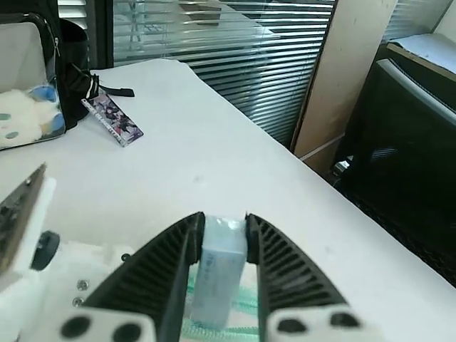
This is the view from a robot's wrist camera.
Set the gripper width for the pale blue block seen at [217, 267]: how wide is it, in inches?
~0.7 in.
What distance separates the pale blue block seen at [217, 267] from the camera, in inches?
~5.1 in.
